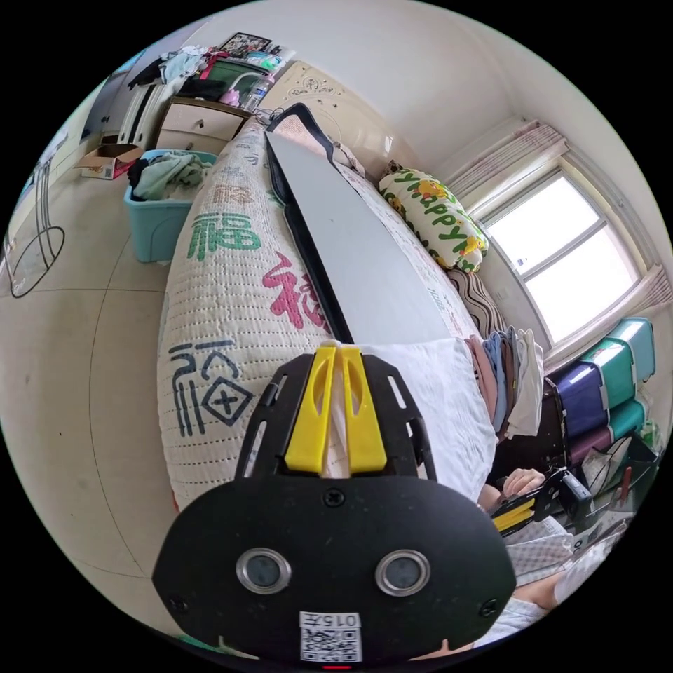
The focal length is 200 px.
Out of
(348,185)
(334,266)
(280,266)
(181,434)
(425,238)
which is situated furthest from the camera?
(425,238)

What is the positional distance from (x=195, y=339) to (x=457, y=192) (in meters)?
2.184

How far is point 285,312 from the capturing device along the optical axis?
0.180 meters

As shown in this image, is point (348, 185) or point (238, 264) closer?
point (238, 264)

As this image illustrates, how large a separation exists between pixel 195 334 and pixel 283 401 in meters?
0.100

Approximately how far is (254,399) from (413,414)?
103 mm

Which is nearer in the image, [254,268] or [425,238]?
[254,268]

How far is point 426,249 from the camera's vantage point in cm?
122.6

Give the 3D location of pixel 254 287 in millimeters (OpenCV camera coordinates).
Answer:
(-78, -51, 169)

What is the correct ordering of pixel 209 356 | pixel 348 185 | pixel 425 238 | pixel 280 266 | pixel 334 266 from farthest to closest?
pixel 425 238, pixel 348 185, pixel 334 266, pixel 280 266, pixel 209 356

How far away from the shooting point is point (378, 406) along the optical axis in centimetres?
8.1

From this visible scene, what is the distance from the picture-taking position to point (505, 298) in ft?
4.032

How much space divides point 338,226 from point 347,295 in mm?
194

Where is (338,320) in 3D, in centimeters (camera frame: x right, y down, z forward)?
(0.1, -2.4, 21.0)

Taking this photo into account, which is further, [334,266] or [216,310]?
[334,266]

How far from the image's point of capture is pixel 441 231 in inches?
42.68

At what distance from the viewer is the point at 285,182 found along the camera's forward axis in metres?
0.313

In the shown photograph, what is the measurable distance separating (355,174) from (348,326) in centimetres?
144.3

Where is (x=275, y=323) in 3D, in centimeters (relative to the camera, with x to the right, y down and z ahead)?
(-5.5, -1.7, 16.7)

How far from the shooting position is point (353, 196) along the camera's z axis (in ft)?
1.938

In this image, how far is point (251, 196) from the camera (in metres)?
0.243

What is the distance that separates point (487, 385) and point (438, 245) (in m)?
1.030

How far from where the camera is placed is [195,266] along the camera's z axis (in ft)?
0.494
